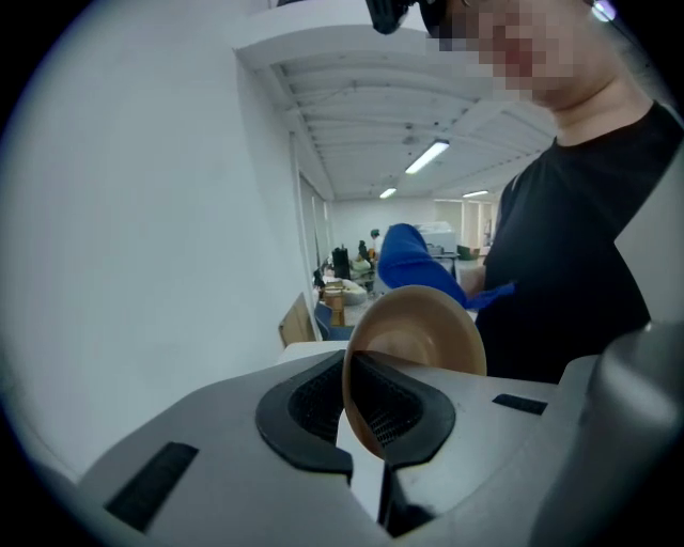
Q1. please estimate depth for the spot at pixel (343, 160)
A1. 2.79 m

Q2. Camera-to-spot at pixel (285, 166) range?
A2. 1.34 m

Q3. Ranking the spot at pixel (325, 187) and the spot at pixel (301, 309) by distance from the camera, which comes out farther?
A3. the spot at pixel (325, 187)

